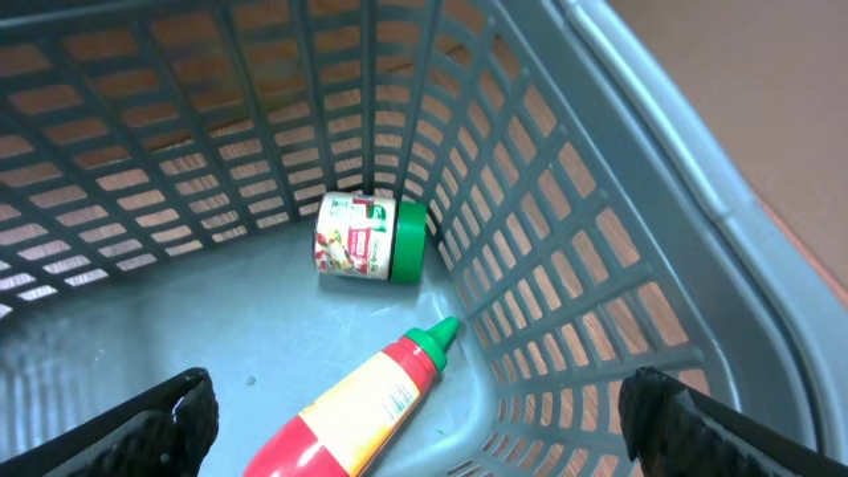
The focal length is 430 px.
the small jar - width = 0.084 m
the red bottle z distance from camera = 0.271 m
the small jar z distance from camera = 0.324 m
